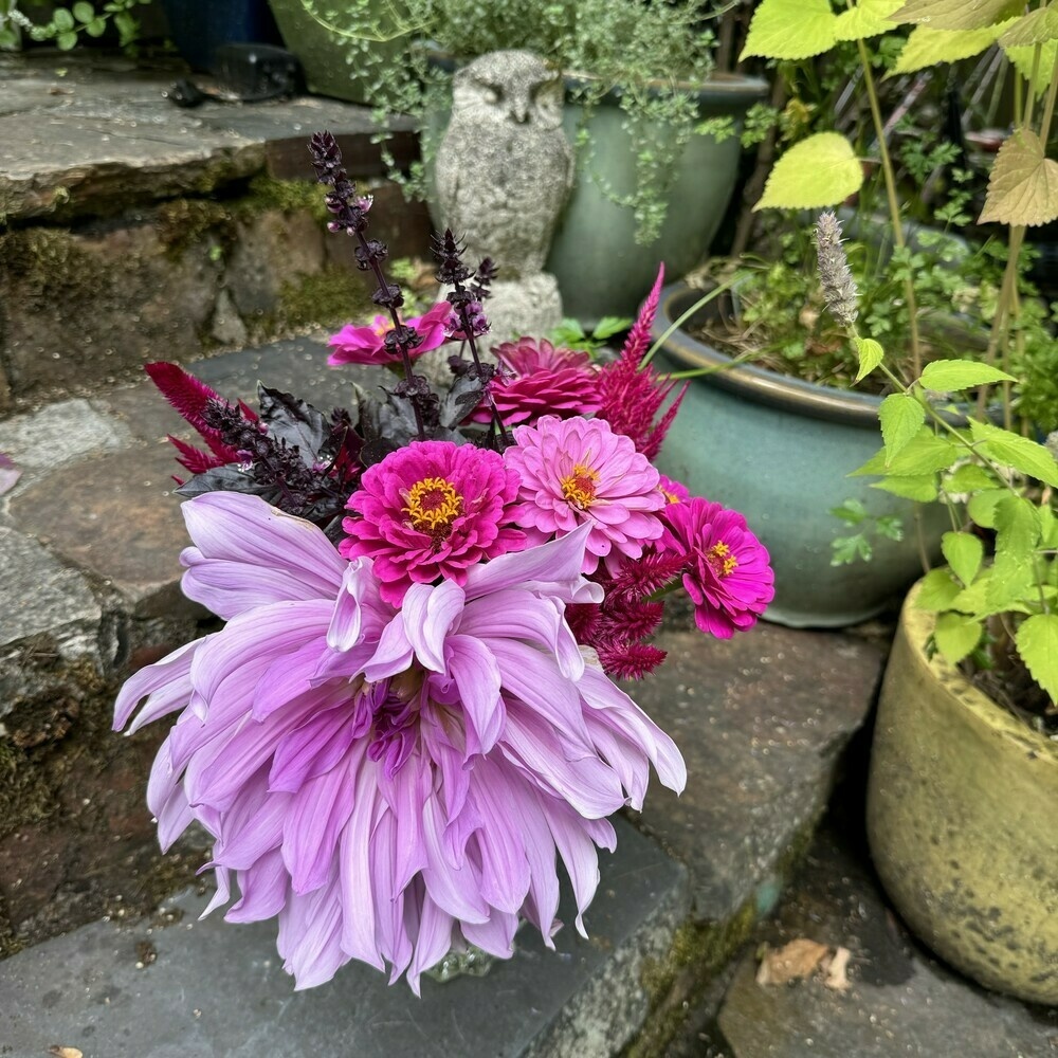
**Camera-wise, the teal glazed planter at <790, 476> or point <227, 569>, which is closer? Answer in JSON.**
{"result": "point <227, 569>"}

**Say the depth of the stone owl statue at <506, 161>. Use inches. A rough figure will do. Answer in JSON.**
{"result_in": 42}

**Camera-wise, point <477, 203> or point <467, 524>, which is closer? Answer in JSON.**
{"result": "point <467, 524>"}

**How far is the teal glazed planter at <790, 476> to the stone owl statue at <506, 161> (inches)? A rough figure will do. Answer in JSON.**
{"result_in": 15}

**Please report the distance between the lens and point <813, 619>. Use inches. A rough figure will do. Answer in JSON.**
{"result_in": 42}

